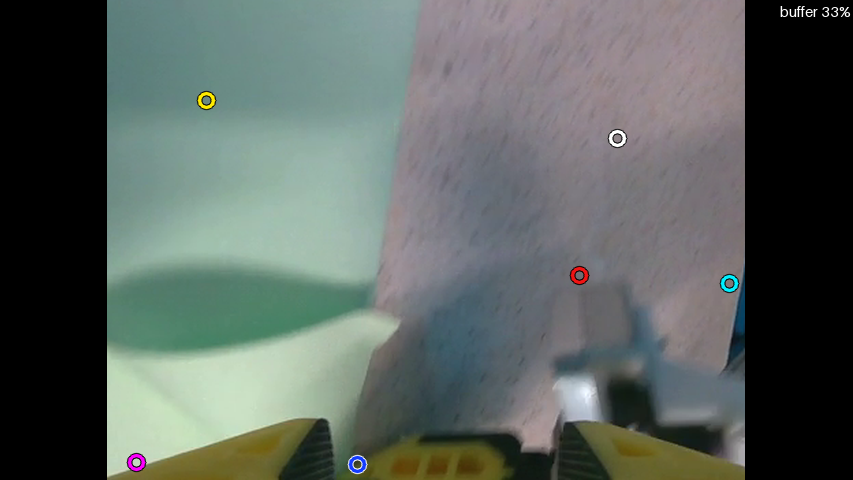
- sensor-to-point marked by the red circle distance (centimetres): 27.9
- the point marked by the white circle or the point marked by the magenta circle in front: point marked by the magenta circle
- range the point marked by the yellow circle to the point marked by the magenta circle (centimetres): 9.6
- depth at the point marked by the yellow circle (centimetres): 13.3
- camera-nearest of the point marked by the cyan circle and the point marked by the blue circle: point marked by the blue circle
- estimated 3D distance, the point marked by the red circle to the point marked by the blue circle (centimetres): 14.9
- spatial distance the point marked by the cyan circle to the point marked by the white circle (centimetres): 27.6
